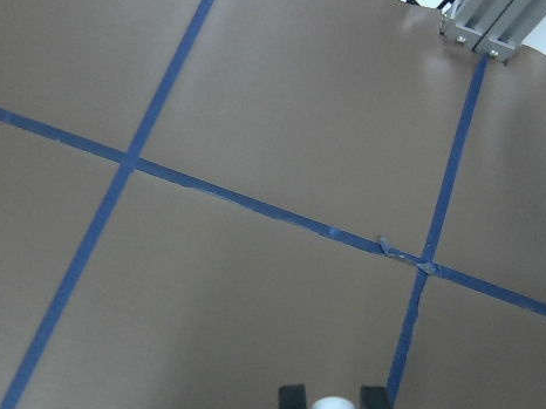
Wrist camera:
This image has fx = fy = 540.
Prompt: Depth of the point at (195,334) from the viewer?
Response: approximately 15.2 in

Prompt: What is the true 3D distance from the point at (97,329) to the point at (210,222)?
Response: approximately 4.4 in

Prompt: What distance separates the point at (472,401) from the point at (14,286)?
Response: approximately 13.4 in

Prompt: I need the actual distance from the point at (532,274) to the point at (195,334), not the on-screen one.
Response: approximately 10.8 in

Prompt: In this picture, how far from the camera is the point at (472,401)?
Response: approximately 15.6 in

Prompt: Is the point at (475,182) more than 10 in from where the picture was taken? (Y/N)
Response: Y

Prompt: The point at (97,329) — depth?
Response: approximately 15.0 in

